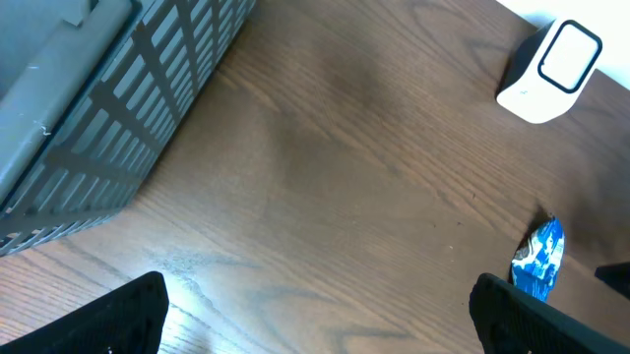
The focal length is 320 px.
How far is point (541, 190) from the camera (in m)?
0.49
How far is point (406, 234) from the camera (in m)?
0.43
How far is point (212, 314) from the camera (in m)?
0.37
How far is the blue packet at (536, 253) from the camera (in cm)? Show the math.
Real span ≈ 5.9 cm
Edge pixels: (523, 247), (559, 265)
Apparent span = √((559 - 523)² + (265 - 247)²) = 40 px
Depth = focal length · real span / apparent span = 320 · 5.9 / 40 = 47.2 cm
